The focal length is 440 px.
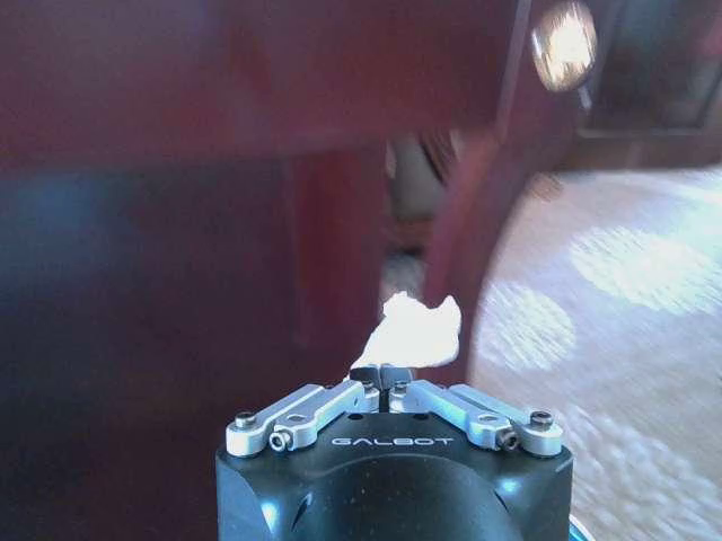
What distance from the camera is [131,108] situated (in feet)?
0.814

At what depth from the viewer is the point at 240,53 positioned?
9.07 inches

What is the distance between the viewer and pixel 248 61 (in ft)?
0.766

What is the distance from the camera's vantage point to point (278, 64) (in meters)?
0.239

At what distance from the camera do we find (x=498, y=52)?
0.280m
